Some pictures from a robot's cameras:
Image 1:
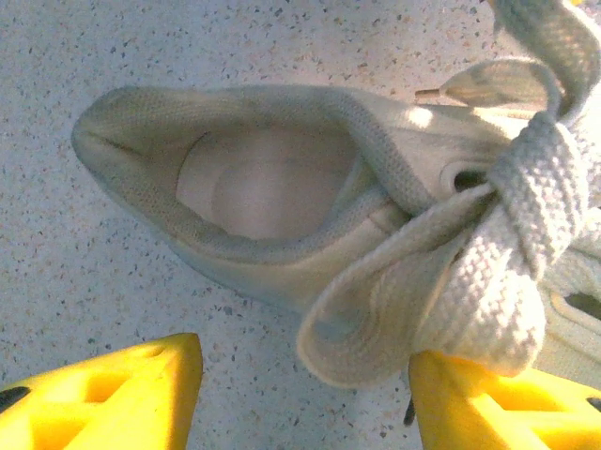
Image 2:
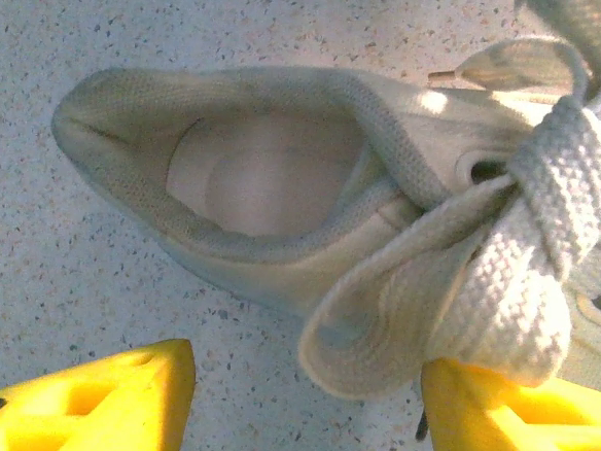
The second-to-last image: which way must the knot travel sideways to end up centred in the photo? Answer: left
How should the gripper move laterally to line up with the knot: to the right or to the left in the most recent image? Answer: right
